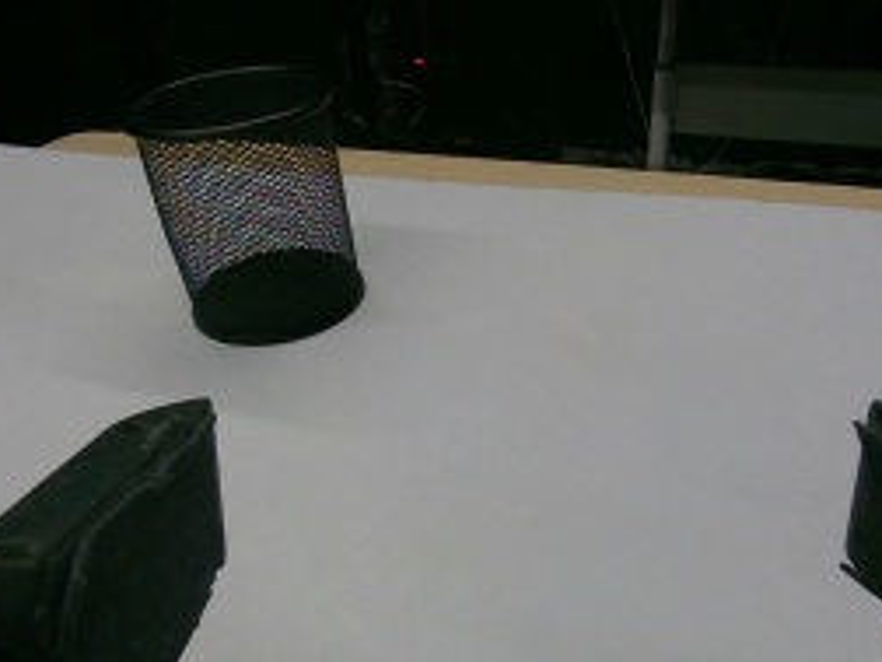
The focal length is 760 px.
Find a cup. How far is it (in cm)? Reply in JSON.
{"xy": [229, 127], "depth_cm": 28.0}
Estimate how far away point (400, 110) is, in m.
1.99
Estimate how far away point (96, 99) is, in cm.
150.5
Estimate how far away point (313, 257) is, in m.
0.33
